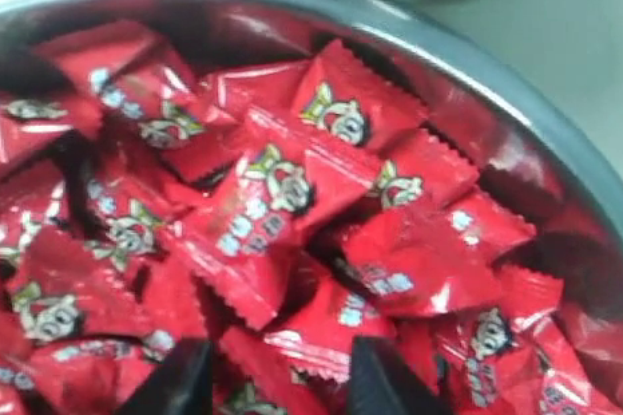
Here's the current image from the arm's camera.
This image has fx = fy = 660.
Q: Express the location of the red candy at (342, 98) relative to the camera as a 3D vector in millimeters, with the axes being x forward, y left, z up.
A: 140, -12, 23
